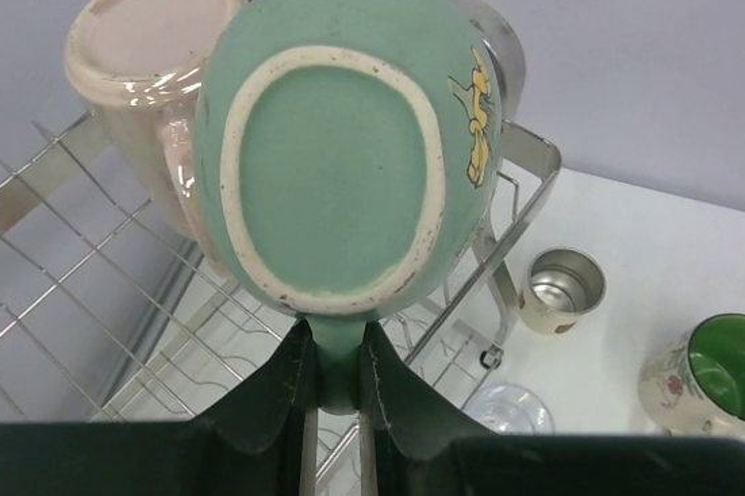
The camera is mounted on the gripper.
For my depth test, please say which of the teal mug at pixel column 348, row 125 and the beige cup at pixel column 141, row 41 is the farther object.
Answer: The beige cup is deeper.
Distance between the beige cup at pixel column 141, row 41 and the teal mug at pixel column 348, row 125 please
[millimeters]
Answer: Estimated: 166 millimeters.
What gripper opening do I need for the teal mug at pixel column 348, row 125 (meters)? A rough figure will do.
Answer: Approximately 0.07 meters.
